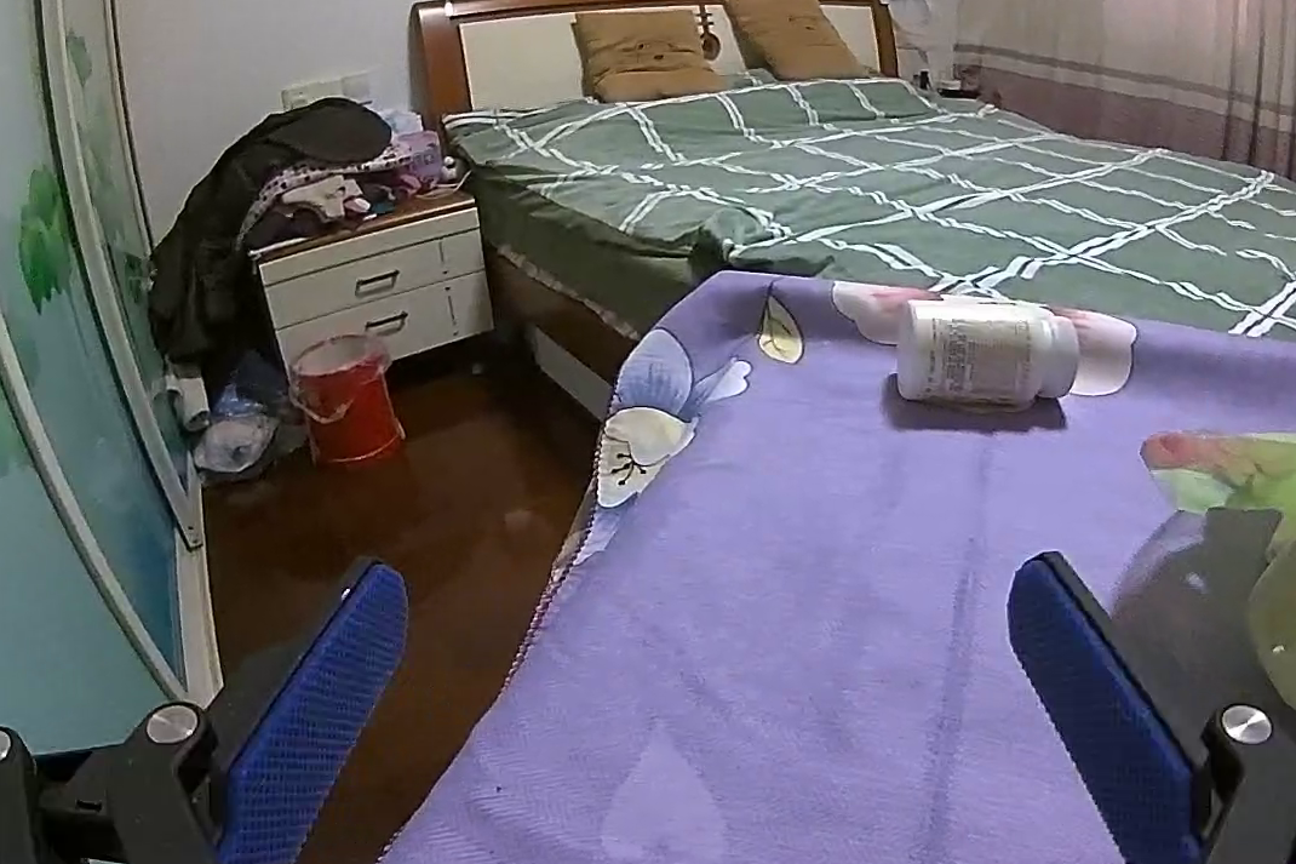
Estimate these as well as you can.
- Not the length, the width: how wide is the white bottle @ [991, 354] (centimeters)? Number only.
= 5
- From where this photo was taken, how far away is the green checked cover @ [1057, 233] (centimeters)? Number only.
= 117
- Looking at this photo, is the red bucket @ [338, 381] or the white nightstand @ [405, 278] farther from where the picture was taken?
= white nightstand
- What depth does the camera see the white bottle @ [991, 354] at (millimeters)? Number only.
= 323
